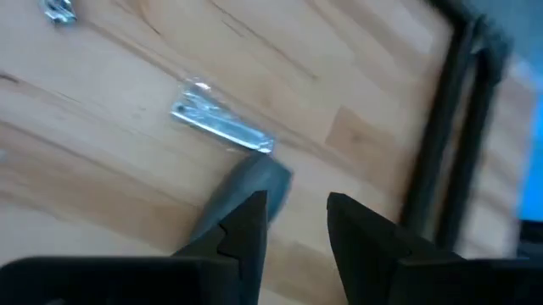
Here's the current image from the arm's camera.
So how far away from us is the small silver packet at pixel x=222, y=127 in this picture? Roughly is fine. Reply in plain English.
I'd estimate 211 millimeters.
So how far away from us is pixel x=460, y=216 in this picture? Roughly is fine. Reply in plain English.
I'd estimate 294 millimeters.
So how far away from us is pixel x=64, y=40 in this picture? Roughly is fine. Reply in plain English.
I'd estimate 177 millimeters.
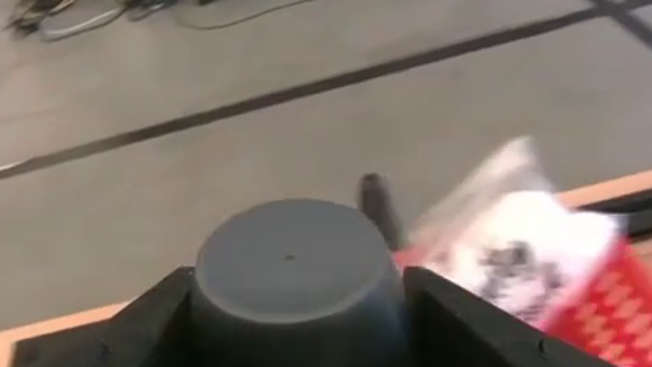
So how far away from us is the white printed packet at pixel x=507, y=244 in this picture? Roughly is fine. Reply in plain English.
I'd estimate 194 millimeters.
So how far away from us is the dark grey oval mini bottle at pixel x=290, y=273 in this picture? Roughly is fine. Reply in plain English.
I'd estimate 85 millimeters.
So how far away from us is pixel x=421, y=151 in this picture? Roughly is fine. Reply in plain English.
I'd estimate 1624 millimeters.
